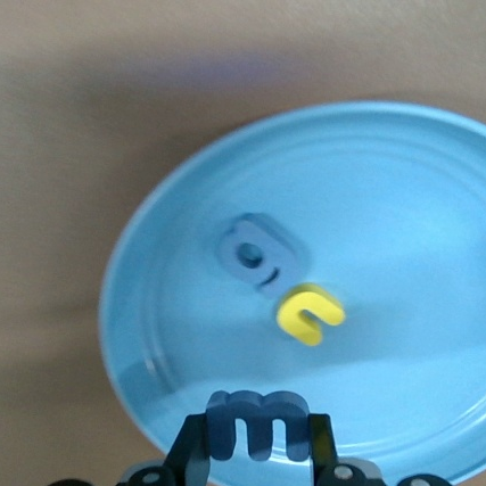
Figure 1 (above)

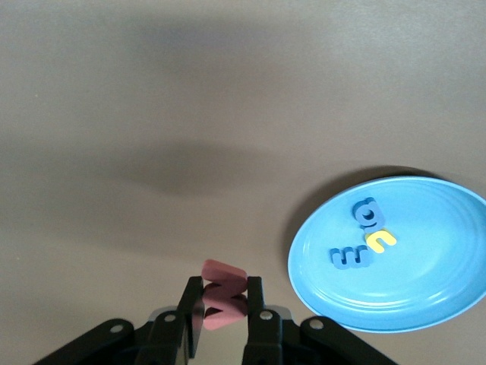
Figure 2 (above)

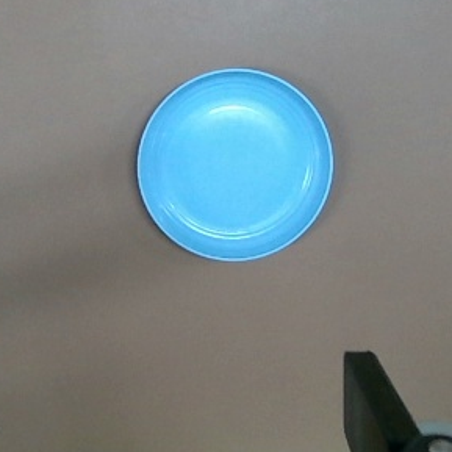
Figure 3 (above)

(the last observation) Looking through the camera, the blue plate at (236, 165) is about 24.8 in away.
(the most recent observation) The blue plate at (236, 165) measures 7.9 in across.
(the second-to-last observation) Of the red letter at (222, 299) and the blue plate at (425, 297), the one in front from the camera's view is the red letter.
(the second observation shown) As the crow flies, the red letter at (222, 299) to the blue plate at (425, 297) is 11.0 in.
